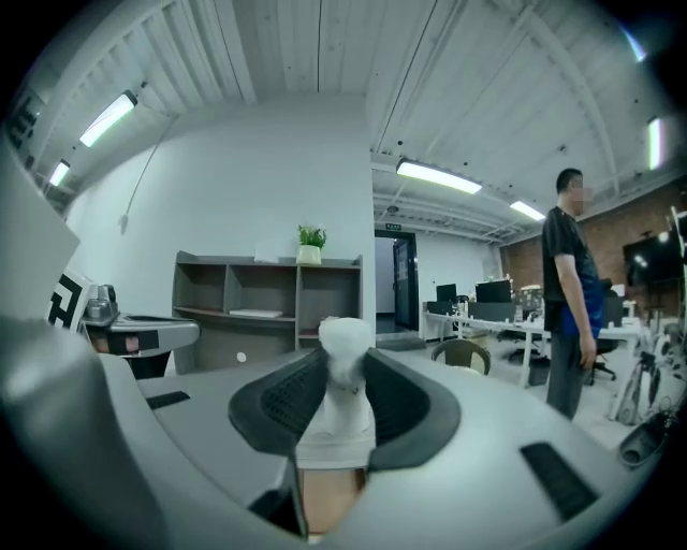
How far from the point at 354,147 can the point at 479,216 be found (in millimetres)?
3083

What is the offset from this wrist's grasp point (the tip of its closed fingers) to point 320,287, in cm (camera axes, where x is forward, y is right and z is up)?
(61.3, -10.2, -1.6)

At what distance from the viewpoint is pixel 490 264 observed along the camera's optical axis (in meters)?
3.467

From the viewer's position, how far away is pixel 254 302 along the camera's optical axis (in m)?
0.677

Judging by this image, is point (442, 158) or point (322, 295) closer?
point (322, 295)

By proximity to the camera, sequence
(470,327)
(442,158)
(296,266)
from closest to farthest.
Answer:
(296,266) → (442,158) → (470,327)

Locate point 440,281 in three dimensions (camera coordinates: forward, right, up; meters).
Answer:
(3.269, 2.109, -0.219)

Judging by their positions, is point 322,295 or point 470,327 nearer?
point 322,295

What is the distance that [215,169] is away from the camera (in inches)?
29.29

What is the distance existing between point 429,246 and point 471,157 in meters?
2.128

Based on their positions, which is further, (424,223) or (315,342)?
(424,223)

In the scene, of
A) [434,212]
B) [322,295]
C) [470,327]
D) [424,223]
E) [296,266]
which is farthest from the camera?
[424,223]

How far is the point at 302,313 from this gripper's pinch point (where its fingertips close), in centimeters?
62.5

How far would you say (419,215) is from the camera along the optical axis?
10.013ft

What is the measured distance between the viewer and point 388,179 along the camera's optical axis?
2111 millimetres

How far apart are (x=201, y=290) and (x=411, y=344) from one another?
326.7 centimetres

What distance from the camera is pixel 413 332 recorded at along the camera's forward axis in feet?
10.215

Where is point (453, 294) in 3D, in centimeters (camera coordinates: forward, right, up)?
(244.9, 184.8, -38.9)

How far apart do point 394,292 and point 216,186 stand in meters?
3.660

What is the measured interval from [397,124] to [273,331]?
6.722ft

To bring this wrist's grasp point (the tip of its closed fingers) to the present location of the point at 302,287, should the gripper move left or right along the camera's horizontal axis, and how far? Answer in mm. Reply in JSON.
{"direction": "left", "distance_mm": 177}

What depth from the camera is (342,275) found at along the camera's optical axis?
2.419 feet

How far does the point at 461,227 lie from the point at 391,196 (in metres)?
2.227

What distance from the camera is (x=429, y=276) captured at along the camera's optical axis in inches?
128.65

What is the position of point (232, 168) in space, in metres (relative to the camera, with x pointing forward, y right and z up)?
(0.757, -0.670, 0.620)

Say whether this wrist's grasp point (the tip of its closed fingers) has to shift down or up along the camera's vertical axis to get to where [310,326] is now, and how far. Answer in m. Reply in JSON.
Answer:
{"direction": "down", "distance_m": 0.186}

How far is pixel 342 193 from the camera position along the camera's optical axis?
2.640 ft
